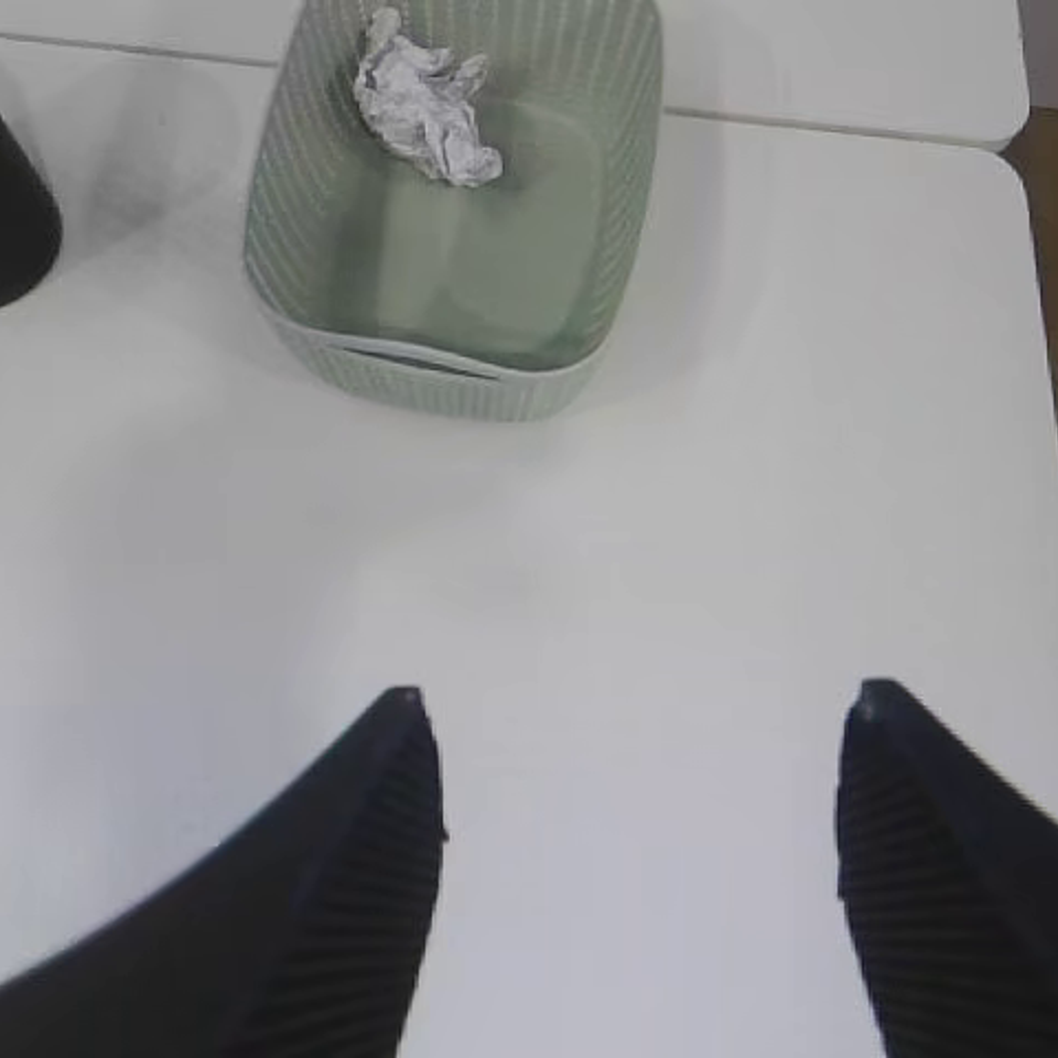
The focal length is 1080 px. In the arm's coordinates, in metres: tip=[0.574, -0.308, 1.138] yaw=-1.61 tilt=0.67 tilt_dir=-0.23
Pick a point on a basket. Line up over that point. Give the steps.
Basket: pixel (468, 221)
Where the gripper would land: (497, 729)
Offset right in the picture: about -0.018 m
Offset up in the picture: about 0.245 m
Picture right, in the arm's axes = (cos(yaw), sin(yaw)) = (cos(-1.61), sin(-1.61)) = (-0.039, -0.999)
Picture up, in the arm's axes = (-sin(yaw), cos(yaw)) = (0.999, -0.039)
Move = offset right * picture right + offset up * picture up = -0.018 * (-0.039, -0.999) + 0.245 * (0.999, -0.039) = (0.245, 0.008) m
Target = tip + move = (0.574, -0.308) + (0.245, 0.008) = (0.819, -0.300) m
Length of the move = sqrt(0.245^2 + 0.008^2) = 0.245 m
Lined up before the move (within 0.02 m)? 0.245 >= 0.02, so no
